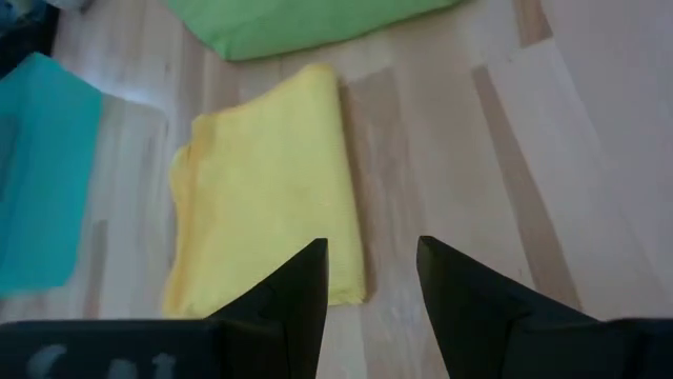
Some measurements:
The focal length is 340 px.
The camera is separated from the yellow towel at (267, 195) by 9.6 in.
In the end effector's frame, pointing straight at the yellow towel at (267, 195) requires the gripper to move down.
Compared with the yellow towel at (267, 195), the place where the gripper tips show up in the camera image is lower.
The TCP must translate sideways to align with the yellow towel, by 2.5 in to the left.
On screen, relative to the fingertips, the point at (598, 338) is lower.
